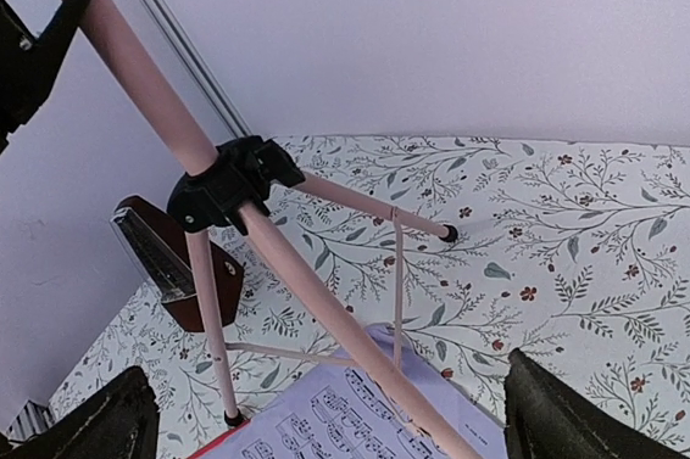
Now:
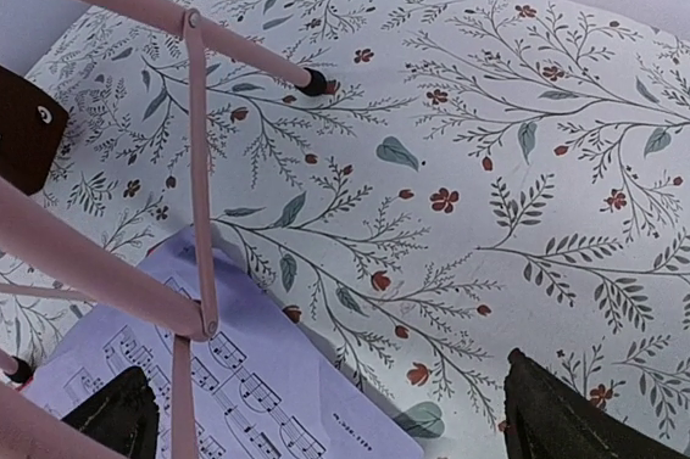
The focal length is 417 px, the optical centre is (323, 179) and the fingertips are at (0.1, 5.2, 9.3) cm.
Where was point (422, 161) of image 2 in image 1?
[512, 273]
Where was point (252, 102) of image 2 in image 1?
[397, 252]
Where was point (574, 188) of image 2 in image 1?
[605, 270]
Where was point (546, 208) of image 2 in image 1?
[589, 286]
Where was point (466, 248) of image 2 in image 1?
[544, 318]
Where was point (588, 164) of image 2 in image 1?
[612, 254]
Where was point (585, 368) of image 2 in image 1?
[625, 370]
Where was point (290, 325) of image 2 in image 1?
[445, 379]
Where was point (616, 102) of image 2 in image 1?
[628, 209]
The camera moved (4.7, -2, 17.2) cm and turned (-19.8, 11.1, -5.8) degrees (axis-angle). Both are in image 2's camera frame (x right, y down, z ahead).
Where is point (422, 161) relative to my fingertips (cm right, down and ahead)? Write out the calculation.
In image 1: (512, 273)
Lens distortion: too large to triangulate
Depth by eye ~ 25.5 cm
Right of the camera = (x - centre x) * depth / focal length = (422 - 323) * 25.5 / 417 = 6.1 cm
Down from the camera = (y - centre y) * depth / focal length = (161 - 179) * 25.5 / 417 = -1.1 cm
From the fingertips = (right, down, depth) - fingertips = (6.1, -1.1, 25.5) - (0.1, 5.2, 9.3) = (6.0, -6.3, 16.2) cm
Would the fingertips close on that exact spot? no
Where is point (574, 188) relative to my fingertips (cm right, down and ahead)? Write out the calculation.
In image 1: (605, 270)
Lens distortion: too large to triangulate
Depth by eye ~ 21.7 cm
Right of the camera ~ 14.9 cm
Down from the camera ~ 0.5 cm
From the fingertips = (right, down, depth) - fingertips = (14.9, 0.5, 21.7) - (0.1, 5.2, 9.3) = (14.8, -4.7, 12.4) cm
Would the fingertips close on that exact spot? no
